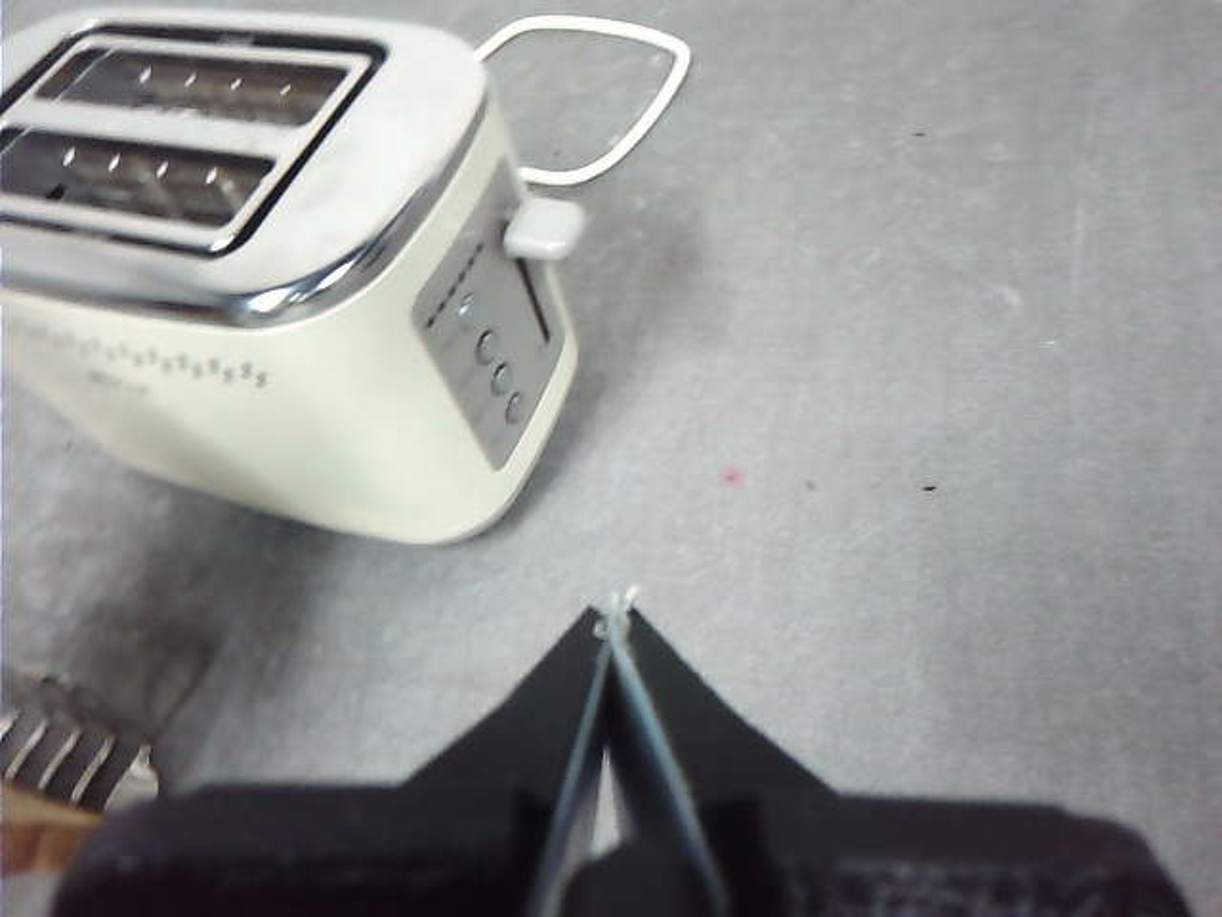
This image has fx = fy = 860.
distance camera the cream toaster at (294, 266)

0.27 m

